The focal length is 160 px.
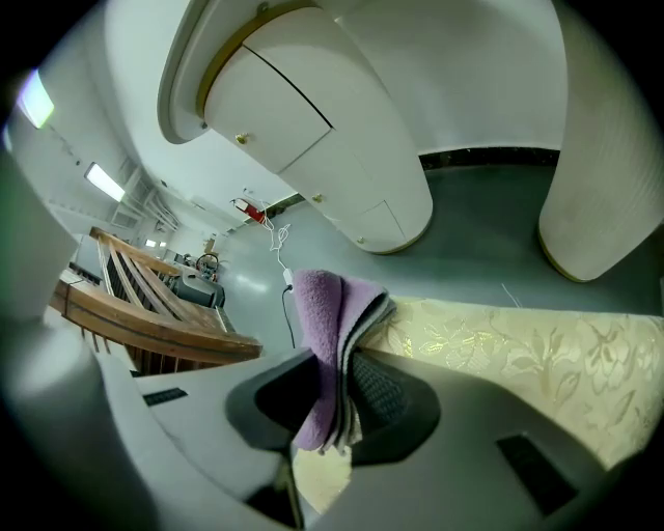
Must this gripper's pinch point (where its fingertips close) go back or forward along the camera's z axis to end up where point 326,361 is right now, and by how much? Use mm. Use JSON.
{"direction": "back", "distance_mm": 19}

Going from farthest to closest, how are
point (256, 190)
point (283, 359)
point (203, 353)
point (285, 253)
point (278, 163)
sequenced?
point (256, 190) → point (285, 253) → point (203, 353) → point (278, 163) → point (283, 359)

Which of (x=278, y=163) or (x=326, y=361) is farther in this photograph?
(x=278, y=163)

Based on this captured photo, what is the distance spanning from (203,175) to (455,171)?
7.387 ft

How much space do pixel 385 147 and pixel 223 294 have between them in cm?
231.3

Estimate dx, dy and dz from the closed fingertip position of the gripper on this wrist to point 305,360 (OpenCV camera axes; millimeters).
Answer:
(-10, -1, -25)

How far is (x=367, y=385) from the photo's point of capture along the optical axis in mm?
75

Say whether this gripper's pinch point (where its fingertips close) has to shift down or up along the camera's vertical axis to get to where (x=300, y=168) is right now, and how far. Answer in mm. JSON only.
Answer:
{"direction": "up", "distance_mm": 273}

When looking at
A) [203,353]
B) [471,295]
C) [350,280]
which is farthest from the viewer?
[203,353]

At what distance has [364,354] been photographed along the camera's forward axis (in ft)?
0.288

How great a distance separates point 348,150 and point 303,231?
0.880 meters

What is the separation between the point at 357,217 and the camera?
43.6 cm

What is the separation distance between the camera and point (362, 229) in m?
0.483

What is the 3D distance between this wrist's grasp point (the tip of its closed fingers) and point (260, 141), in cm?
36.3

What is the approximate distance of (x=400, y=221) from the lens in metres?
0.454

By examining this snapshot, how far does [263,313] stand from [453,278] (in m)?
1.141

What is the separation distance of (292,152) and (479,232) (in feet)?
2.001

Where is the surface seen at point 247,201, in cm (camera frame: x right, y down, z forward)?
(-103.1, -79.0, 162.2)

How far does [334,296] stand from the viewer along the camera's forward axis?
0.098 metres

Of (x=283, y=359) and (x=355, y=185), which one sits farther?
(x=355, y=185)

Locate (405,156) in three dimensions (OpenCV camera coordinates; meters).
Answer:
(0.176, -0.283, 0.324)

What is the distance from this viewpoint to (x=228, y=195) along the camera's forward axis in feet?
5.334

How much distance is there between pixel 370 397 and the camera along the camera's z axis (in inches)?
2.84

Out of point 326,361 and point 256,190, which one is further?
point 256,190

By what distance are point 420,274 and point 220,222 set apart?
3847 millimetres

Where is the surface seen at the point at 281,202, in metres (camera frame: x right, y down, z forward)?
(-0.535, -0.662, 1.458)

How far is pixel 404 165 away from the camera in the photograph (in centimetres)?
33.6
